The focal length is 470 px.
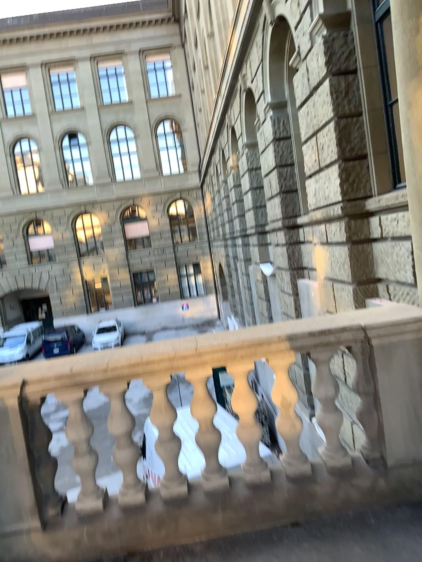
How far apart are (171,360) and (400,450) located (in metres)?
1.31

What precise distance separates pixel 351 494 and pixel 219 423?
2.58 ft

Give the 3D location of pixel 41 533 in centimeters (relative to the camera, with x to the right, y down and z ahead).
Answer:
(-86, 133, 240)

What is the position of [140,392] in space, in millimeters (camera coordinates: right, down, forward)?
(-364, 621, 2459)

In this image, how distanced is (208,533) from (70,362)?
114 centimetres

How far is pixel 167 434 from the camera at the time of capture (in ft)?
8.31

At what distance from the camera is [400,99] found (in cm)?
251

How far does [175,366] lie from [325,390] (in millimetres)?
835

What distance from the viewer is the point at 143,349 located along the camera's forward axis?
7.89ft

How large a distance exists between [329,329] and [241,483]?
0.94m

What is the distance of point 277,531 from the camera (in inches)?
93.7

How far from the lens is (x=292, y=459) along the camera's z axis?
2.55 m

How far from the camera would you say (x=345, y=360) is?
101 inches

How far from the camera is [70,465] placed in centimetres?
255

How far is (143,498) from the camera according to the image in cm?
252

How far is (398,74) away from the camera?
2.50 m

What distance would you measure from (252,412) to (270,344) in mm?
398

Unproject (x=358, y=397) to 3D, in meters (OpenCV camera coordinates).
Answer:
(0.82, 0.68, 2.58)
